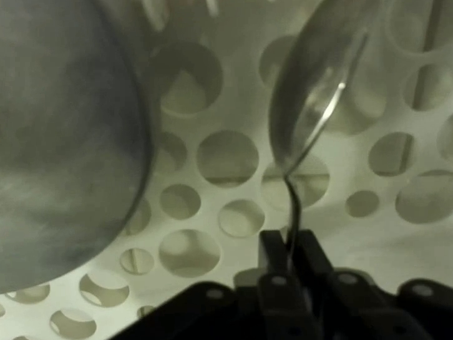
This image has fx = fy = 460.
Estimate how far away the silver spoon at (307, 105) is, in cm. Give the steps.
Actual span ≈ 2.0 cm
Edge pixels: (272, 92), (331, 114)
Apparent span = √((331 - 272)² + (114 - 92)²) = 63 px
Depth = focal length × actual span / apparent span = 460 × 2.0 / 63 = 14.6 cm
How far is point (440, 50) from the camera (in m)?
0.139
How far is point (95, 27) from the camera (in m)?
0.102
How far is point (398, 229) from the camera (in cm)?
17.6
